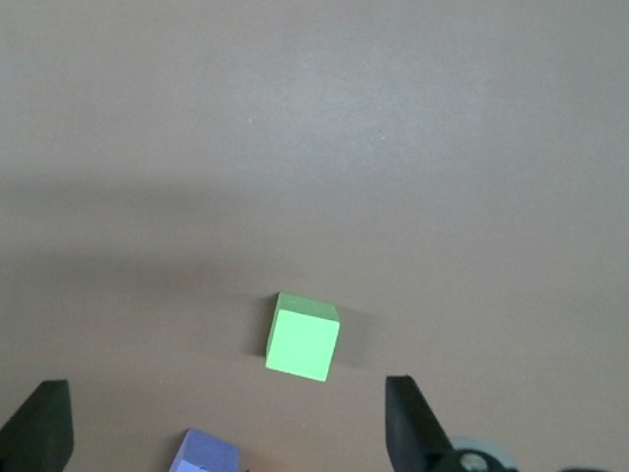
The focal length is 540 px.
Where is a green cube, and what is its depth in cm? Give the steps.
Pixel: (304, 336)
Edge pixels: (270, 329), (336, 344)
Size in pixels = √((336 - 270)² + (344 - 329)²) = 68 px
True size ≈ 6.4 cm
Distance = focal length · true size / size in pixels = 540 · 6.4 / 68 = 50.8 cm
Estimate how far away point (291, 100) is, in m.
0.54
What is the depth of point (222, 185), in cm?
54.7
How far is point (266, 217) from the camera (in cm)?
55.1
